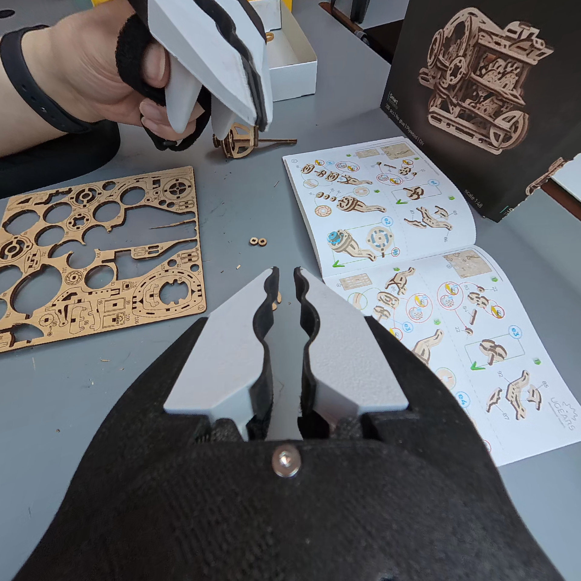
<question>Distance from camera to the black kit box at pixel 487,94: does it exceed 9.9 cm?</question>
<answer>Yep</answer>
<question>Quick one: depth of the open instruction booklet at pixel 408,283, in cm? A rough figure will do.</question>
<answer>20 cm</answer>
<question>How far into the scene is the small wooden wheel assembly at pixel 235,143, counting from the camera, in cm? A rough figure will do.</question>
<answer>26 cm</answer>
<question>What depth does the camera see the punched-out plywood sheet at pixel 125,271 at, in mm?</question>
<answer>211 mm</answer>
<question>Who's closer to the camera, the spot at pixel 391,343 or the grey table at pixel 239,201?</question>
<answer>The spot at pixel 391,343</answer>
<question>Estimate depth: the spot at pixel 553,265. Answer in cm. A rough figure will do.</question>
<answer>21 cm</answer>
